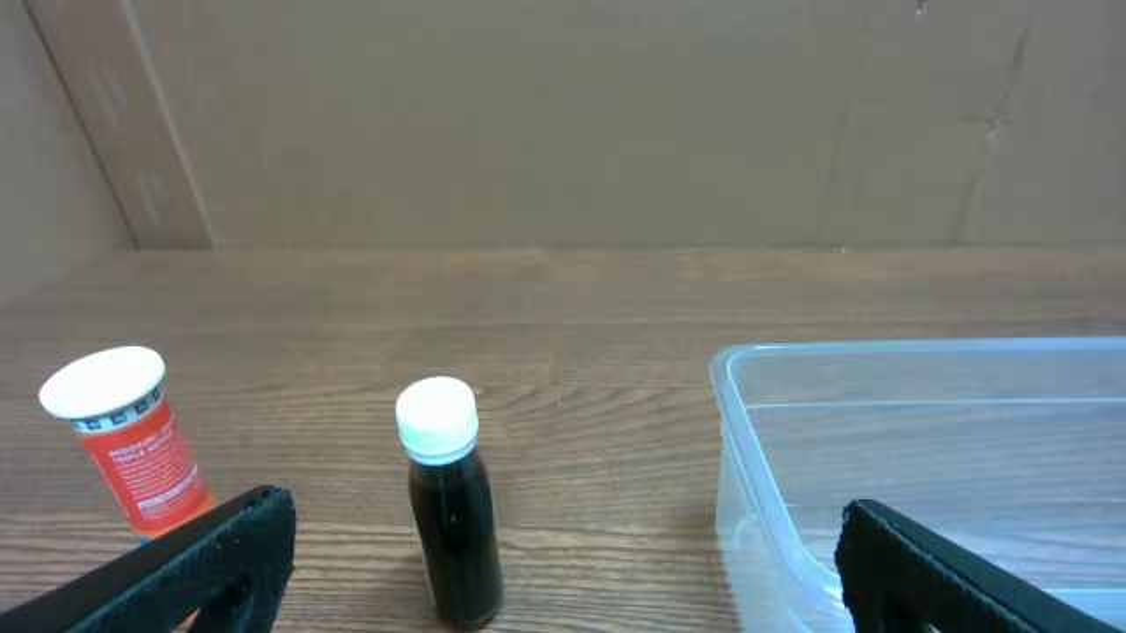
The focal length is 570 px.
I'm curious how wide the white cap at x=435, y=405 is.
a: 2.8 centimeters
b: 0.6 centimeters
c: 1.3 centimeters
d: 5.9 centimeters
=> a
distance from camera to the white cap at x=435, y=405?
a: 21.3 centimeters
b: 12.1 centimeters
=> a
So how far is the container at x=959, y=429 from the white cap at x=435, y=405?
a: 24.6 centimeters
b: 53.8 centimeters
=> a
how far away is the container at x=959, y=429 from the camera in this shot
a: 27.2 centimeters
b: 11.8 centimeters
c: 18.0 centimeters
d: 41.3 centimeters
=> a
